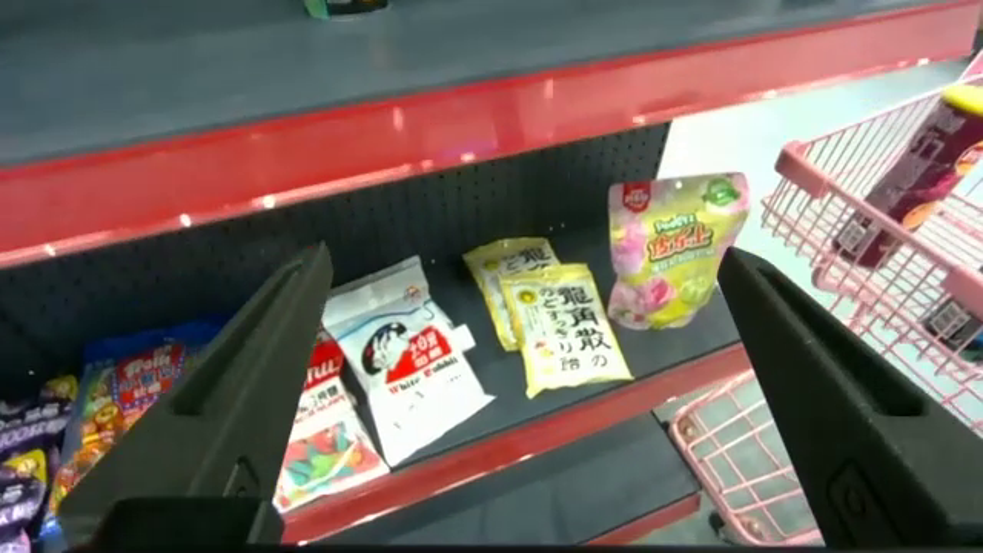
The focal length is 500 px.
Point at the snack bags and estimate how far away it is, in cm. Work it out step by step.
Location: (569, 315)
Opposite edges: (518, 336), (605, 315)
Apparent span = √((605 − 518)² + (336 − 315)²) = 89 px
Actual span ≈ 12.0 cm
Depth = focal length × actual span ÷ apparent span = 500 × 12.0 ÷ 89 = 67.4 cm
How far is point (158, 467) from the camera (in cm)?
6.9
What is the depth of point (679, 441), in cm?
95.0
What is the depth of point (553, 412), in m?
0.585
